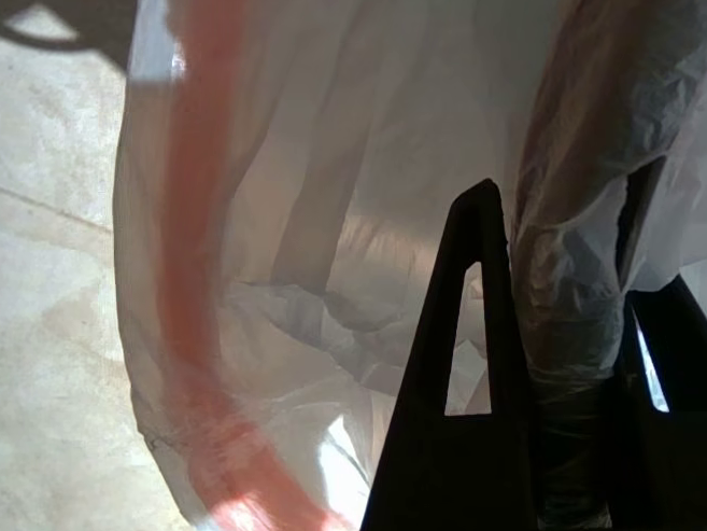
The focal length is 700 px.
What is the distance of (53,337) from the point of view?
0.43m

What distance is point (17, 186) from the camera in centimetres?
39.1

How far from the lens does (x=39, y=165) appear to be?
1.260 feet

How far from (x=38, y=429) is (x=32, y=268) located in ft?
0.36

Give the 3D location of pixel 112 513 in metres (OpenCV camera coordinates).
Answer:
(-0.152, 0.159, 0.491)

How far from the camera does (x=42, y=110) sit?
37.0 cm

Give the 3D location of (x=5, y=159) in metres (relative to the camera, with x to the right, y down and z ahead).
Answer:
(-0.172, -0.054, 0.384)

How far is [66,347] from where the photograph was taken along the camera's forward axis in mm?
435

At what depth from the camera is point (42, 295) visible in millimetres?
420

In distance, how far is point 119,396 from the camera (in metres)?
0.45

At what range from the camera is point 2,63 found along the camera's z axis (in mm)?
361

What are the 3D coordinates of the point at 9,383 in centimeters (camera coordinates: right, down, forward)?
(-19.6, 6.8, 44.7)

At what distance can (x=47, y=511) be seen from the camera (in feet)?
1.61
